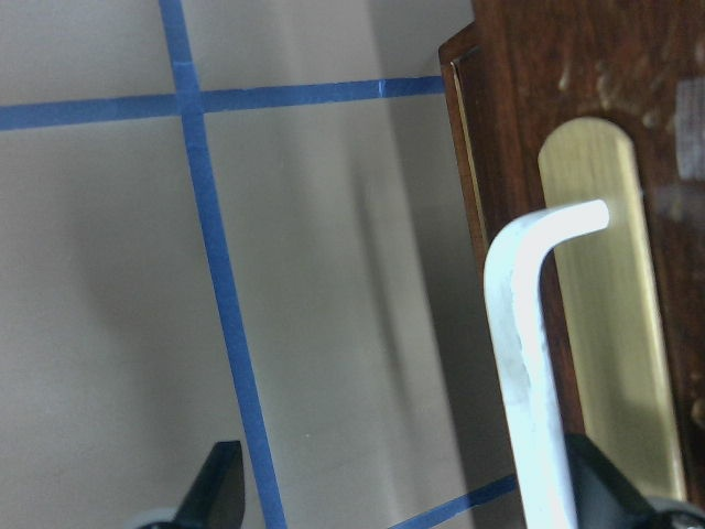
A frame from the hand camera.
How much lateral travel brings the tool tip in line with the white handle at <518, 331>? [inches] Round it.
Right 1 inch.

